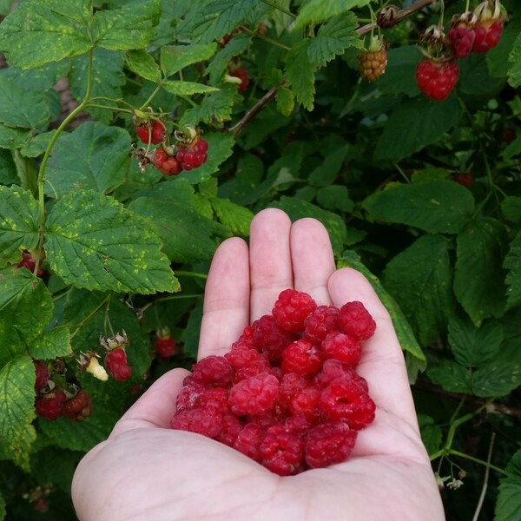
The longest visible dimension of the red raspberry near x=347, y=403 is 0.02 metres.
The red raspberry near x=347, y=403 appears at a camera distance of 0.35 metres.
